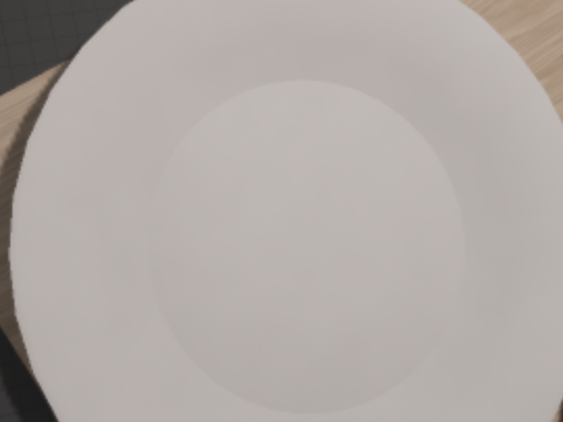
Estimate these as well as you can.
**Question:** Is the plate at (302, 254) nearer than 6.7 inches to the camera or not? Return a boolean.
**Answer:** false

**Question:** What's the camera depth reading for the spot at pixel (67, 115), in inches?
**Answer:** I'd estimate 12.8 inches.

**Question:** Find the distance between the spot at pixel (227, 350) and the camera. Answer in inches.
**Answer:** I'd say 13.8 inches.

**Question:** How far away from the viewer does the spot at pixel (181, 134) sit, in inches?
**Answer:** Around 14.0 inches.

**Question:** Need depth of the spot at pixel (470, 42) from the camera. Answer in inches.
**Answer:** Roughly 14.9 inches from the viewpoint.

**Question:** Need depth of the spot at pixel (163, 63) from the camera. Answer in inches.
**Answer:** 13.6 inches from the camera.

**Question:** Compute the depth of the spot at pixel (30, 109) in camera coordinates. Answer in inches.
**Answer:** The spot at pixel (30, 109) sits about 13.5 inches away.

